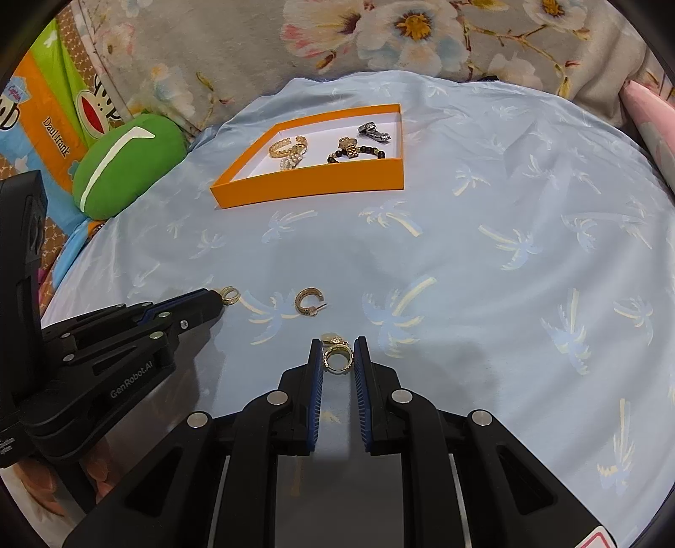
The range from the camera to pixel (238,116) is 47 centimetres.
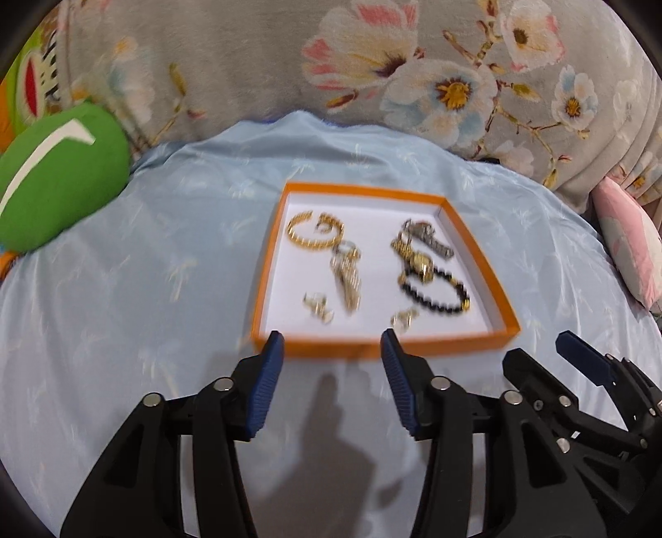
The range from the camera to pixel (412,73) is 31 centimetres.
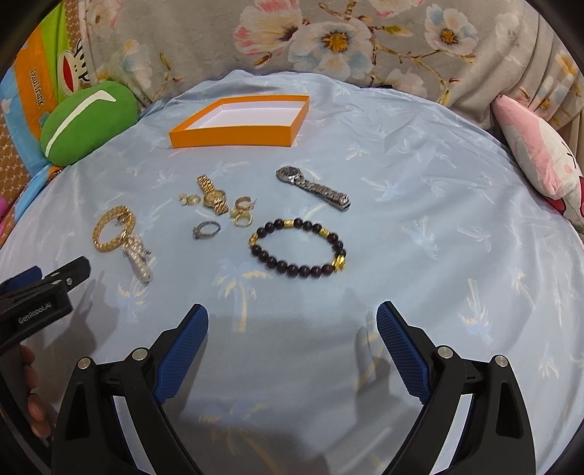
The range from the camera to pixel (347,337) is 12 centimetres.
